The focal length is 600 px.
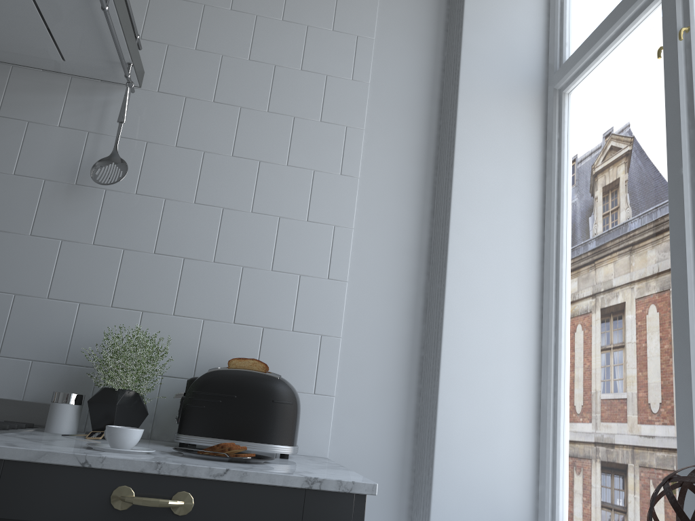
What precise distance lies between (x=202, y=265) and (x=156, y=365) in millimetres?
314

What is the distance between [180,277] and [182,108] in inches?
20.6

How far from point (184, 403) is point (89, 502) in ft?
1.52

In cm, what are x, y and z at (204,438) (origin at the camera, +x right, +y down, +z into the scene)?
(-33, 41, 139)

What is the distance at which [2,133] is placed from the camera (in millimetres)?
1715

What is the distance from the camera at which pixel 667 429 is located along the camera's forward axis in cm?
124

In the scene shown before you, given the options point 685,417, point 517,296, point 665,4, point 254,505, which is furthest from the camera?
point 517,296

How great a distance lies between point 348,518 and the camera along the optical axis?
1.04m

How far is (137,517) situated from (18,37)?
4.34 ft

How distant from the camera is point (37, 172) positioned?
1.71m

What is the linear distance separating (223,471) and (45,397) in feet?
2.61

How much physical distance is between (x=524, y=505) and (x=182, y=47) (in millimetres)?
1678

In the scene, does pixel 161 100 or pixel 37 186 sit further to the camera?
pixel 161 100

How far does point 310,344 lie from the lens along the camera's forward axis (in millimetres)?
1718

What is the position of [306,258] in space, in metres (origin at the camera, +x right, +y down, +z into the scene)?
(-0.12, -0.01, 1.78)

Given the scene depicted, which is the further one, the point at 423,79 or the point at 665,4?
the point at 423,79

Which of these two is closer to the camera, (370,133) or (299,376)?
(299,376)

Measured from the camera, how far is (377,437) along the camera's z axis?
1.69 meters

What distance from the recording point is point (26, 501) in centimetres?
96

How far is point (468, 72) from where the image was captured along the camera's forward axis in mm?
1930

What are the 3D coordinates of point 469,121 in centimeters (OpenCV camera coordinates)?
(38, -44, 189)

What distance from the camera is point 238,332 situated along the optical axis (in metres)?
1.69

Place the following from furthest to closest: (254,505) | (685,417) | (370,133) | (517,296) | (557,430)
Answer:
1. (370,133)
2. (517,296)
3. (557,430)
4. (685,417)
5. (254,505)
